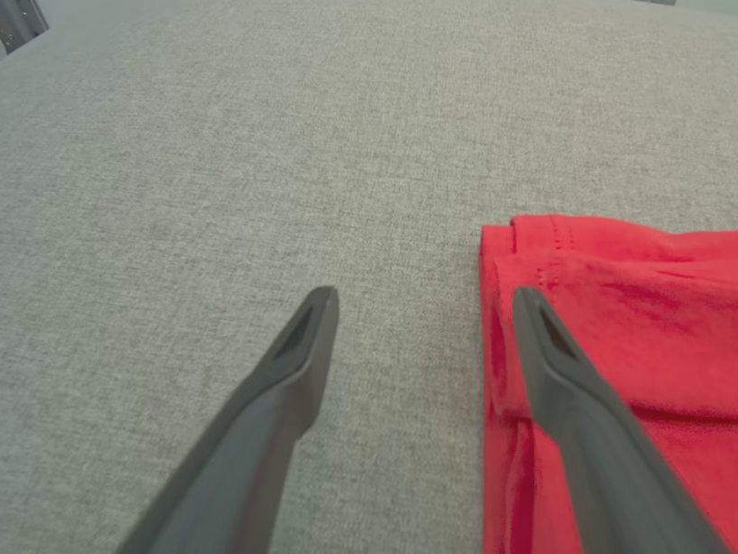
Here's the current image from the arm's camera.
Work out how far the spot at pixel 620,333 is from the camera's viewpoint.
10.9 centimetres.
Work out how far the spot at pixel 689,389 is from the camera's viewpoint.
10.5 centimetres.
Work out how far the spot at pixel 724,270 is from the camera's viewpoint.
11.7 centimetres.
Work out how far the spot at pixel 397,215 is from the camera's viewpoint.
16.6 centimetres.
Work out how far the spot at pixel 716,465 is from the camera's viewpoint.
10.4 centimetres.
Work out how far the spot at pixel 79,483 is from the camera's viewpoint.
12.2 centimetres.
